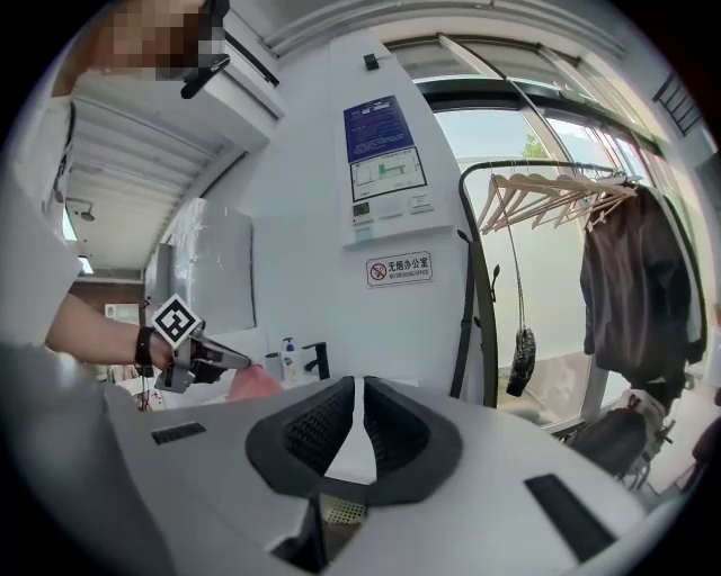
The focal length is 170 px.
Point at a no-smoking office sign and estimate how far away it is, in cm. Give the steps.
Location: (400, 270)
Opposite edges: (366, 272), (432, 265)
Size in pixels = sqrt((432 - 366)^2 + (272 - 265)^2) = 66 px
Actual size: about 25.5 cm
Depth = focal length * actual size / size in pixels = 170 * 25.5 / 66 = 65.7 cm
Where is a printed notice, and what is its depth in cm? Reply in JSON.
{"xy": [385, 150], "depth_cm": 61.7}
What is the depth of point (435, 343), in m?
0.581
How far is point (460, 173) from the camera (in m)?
0.522
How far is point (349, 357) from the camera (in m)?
0.690
